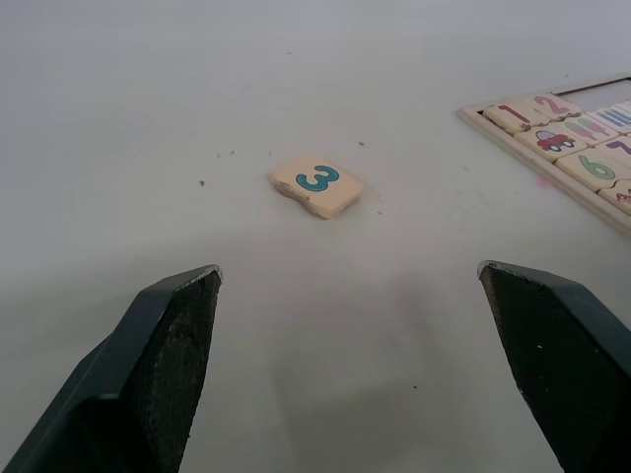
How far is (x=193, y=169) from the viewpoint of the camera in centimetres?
16.6

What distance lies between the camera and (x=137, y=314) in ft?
0.22

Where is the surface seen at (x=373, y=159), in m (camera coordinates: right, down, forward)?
(0.028, -0.037, 0.189)

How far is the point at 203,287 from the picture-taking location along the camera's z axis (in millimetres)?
89

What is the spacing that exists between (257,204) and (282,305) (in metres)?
0.05

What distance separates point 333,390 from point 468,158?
0.478 ft

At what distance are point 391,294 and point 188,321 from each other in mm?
76

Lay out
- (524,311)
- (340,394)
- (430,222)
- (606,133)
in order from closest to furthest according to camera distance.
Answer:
(524,311)
(340,394)
(430,222)
(606,133)

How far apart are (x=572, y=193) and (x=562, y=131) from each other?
5.6cm

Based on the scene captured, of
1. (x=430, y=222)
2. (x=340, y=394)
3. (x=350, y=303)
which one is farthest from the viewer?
(x=430, y=222)

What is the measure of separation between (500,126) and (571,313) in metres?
0.19

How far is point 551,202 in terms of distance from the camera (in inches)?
7.24

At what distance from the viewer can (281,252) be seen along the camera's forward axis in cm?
14.1

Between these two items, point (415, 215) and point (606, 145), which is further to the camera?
point (606, 145)

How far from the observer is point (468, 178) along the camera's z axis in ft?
0.62

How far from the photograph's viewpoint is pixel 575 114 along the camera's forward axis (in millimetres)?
242

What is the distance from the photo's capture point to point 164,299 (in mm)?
72

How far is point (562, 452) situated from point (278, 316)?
7.8 centimetres

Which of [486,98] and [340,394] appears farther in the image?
[486,98]

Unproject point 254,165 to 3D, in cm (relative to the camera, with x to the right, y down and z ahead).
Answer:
(-2.7, -3.1, 17.4)

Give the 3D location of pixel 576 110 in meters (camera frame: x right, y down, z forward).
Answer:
(0.167, -0.080, 0.245)

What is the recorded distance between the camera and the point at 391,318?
12.7cm

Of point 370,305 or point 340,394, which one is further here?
point 370,305
